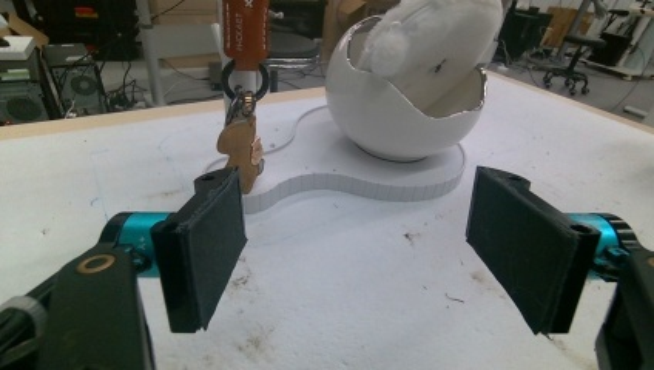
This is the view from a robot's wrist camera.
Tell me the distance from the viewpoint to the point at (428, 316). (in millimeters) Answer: 185
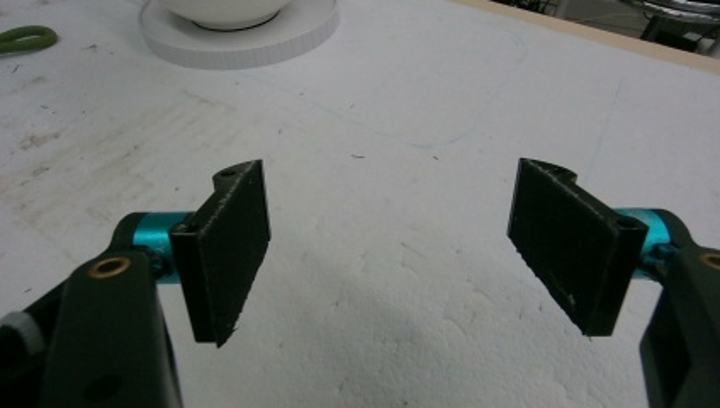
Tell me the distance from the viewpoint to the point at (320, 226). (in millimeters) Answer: 182
